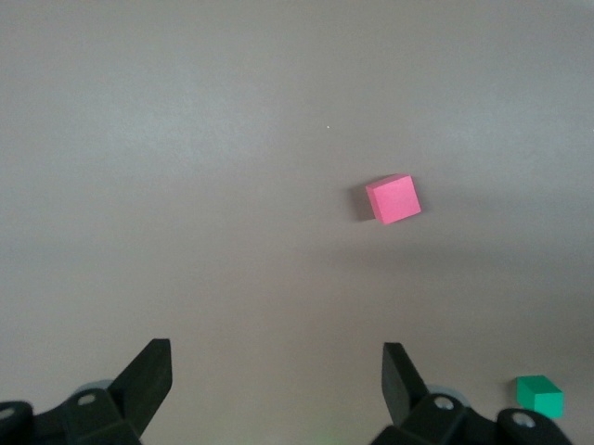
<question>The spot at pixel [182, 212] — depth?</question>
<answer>Approximately 603 millimeters</answer>
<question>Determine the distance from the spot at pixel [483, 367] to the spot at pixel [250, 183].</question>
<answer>Approximately 541 millimeters</answer>
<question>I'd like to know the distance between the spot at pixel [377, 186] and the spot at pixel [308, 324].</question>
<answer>Approximately 275 millimeters</answer>
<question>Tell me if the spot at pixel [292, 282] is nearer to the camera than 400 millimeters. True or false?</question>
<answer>False</answer>
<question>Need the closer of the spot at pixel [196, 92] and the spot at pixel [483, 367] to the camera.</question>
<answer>The spot at pixel [196, 92]</answer>
